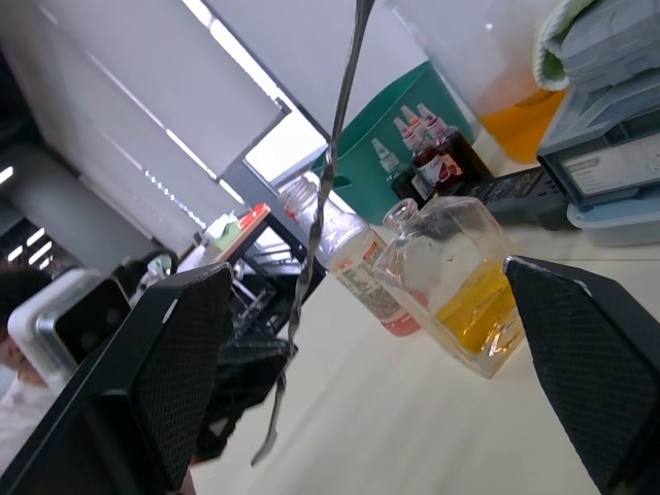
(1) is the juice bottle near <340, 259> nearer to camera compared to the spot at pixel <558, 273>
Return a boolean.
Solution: false
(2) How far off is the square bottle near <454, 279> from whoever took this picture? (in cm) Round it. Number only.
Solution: 29
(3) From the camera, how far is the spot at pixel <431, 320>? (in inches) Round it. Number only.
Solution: 12
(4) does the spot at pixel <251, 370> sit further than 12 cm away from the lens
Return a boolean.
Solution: true
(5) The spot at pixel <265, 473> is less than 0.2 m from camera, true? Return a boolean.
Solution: false
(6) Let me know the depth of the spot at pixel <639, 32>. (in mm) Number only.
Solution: 265
